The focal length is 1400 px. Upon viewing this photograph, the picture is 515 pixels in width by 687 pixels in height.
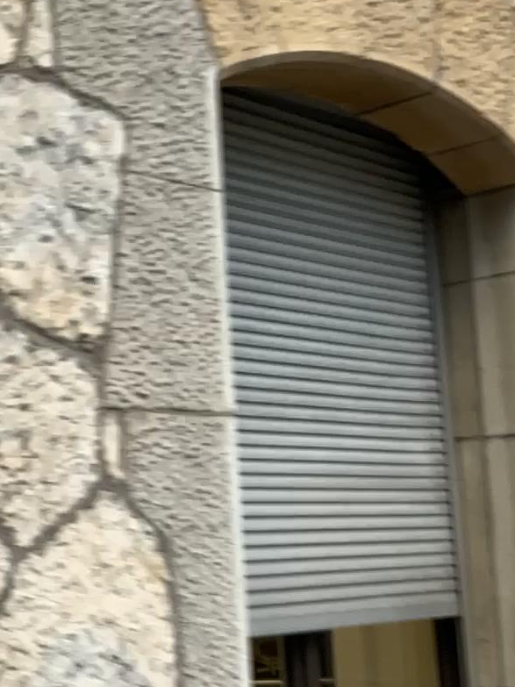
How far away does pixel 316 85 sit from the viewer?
330 centimetres

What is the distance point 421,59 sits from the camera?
3.42 metres

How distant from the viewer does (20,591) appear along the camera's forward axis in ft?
7.44

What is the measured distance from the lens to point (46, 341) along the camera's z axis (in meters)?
2.39

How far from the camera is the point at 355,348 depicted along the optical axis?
3.68 metres

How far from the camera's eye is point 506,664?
3.78 m

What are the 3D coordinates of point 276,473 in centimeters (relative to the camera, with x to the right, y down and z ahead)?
(5, 31, 340)

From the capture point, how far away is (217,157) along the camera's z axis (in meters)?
3.36

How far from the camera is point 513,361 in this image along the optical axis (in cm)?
383

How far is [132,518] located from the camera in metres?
2.49
